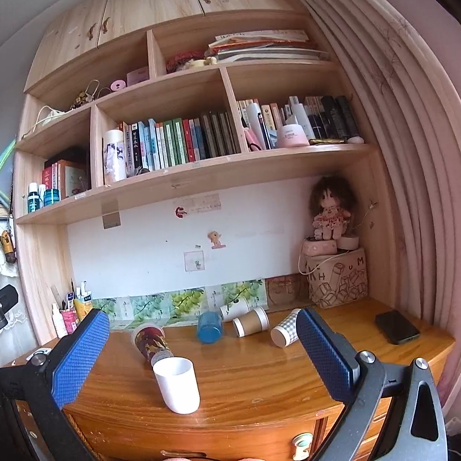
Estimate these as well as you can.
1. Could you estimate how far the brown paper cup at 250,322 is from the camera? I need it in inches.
21.8 in
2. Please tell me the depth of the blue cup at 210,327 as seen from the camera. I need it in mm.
553 mm
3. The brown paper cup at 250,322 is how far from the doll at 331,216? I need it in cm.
41.7 cm
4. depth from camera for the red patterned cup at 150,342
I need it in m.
0.471 m
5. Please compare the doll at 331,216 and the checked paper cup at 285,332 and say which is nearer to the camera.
the checked paper cup
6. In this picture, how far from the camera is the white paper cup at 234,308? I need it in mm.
683 mm
